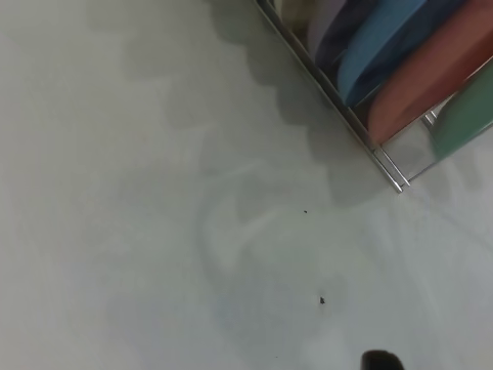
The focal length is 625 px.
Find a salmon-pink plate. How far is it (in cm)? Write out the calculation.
Position in the image: (446, 67)
Opposite edges: (432, 34), (468, 75)
Apparent size = √((468 − 432)² + (75 − 34)²) = 55 px
True size ≈ 3.3 cm
Distance = focal length × true size ÷ apparent size = 625 × 3.3 ÷ 55 = 37.5 cm
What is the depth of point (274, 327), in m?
0.405
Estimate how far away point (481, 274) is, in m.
0.539
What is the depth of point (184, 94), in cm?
43.7
